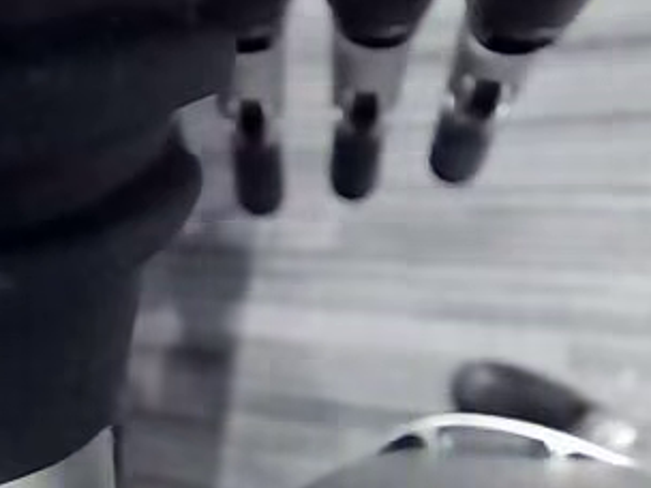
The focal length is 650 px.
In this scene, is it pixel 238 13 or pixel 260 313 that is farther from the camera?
pixel 260 313

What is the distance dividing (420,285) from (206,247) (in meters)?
0.233

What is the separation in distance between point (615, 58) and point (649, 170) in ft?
0.336

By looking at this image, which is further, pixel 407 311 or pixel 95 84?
pixel 407 311

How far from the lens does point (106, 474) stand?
77mm

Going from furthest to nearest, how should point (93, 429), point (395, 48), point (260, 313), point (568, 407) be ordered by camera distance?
point (260, 313)
point (568, 407)
point (395, 48)
point (93, 429)

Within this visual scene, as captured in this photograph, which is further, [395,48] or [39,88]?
[395,48]

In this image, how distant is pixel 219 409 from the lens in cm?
63.6

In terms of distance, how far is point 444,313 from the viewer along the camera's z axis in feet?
1.892

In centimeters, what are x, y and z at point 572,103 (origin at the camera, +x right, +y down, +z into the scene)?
(21.4, -12.1, 57.2)

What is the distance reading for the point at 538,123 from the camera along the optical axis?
0.580 metres

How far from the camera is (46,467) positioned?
0.067 metres

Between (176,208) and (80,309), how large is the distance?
14 mm

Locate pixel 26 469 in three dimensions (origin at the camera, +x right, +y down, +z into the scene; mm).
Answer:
(-31, 23, 66)

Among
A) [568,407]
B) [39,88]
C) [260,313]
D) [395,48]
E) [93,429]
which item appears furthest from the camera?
[260,313]

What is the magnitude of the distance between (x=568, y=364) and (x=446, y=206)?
17.4 centimetres

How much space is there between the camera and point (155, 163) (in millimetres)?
64

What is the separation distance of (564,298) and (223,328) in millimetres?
326

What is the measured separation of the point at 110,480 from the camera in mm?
78

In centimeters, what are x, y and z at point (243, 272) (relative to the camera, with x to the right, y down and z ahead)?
(-8.4, 3.0, 65.9)

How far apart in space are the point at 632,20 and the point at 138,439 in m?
0.611

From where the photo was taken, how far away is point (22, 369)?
0.061 metres

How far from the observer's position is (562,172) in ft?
1.854
